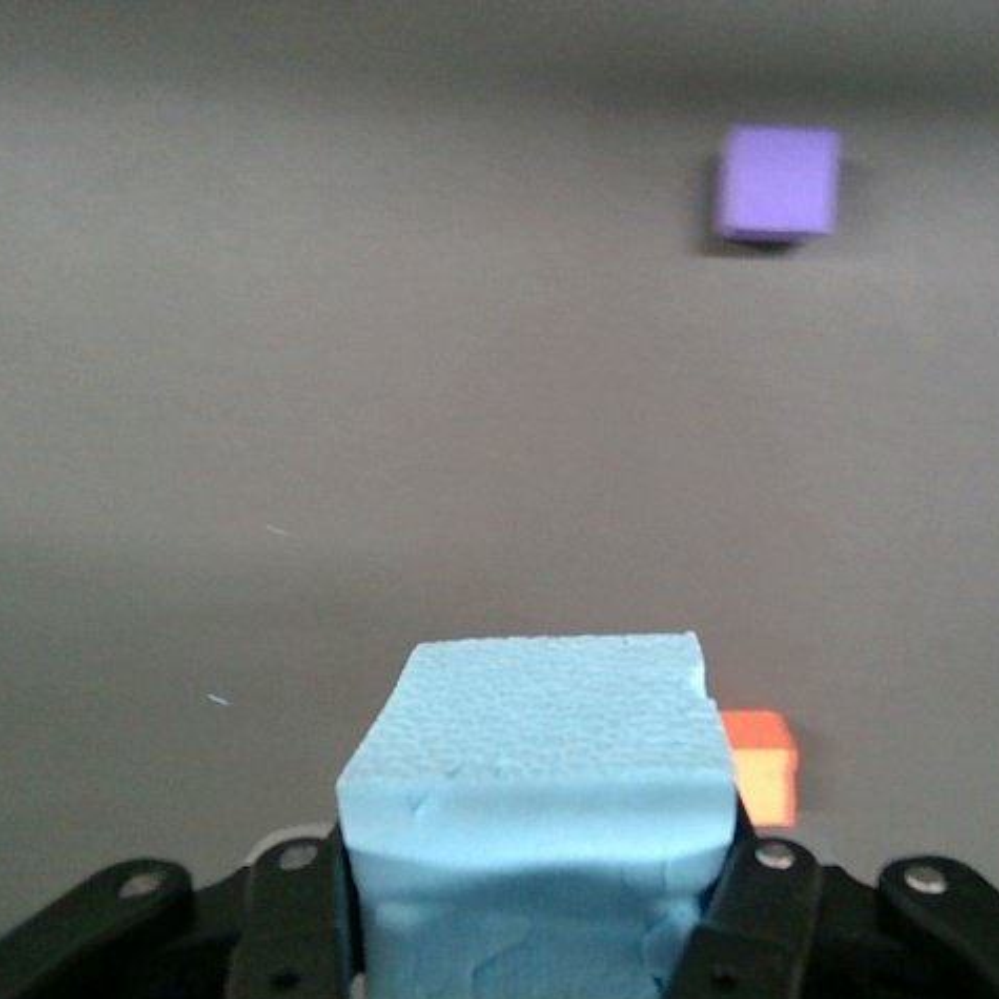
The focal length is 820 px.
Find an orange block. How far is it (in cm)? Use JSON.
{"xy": [758, 735], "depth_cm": 60.5}
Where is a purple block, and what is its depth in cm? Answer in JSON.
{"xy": [781, 169], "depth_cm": 50.9}
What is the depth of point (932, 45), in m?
0.541
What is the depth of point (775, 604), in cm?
62.1
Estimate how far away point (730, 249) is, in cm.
57.0
